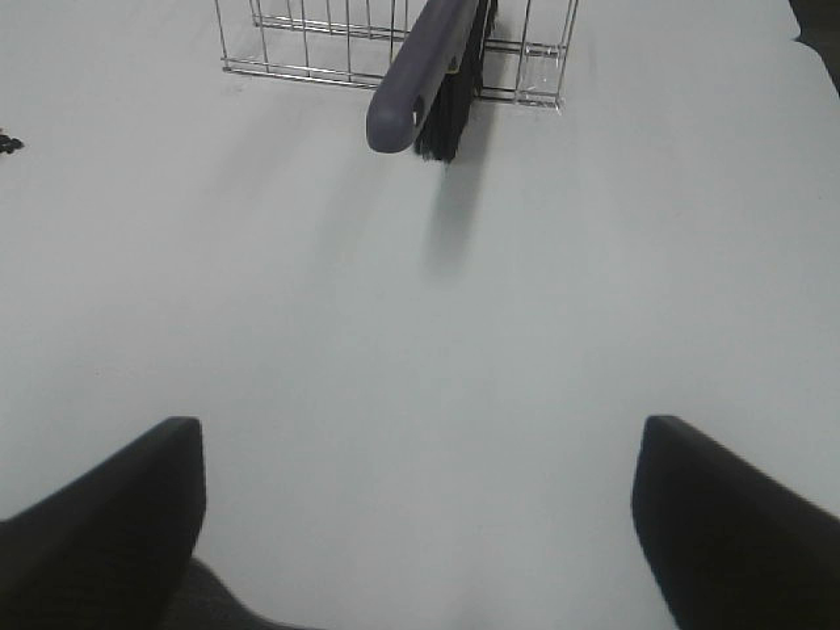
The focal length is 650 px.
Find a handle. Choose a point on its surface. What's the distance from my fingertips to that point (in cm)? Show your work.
Where the fingertips would meet: pixel (421, 463), depth: about 12.0 cm
Handle: pixel (433, 46), depth: about 38.4 cm
Ahead = object depth - fingertip depth = 38.4 - 12.0 = 26.4 cm
Right of the fingertips: about 0.8 cm
Down from the fingertips: about -17.4 cm
Total distance = sqrt(ahead^2 + right^2 + down^2) = sqrt(26.4^2 + 0.8^2 + (-17.4)^2) = 31.6 cm
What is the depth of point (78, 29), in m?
0.612
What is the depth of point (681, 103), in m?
0.582
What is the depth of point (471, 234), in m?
0.470
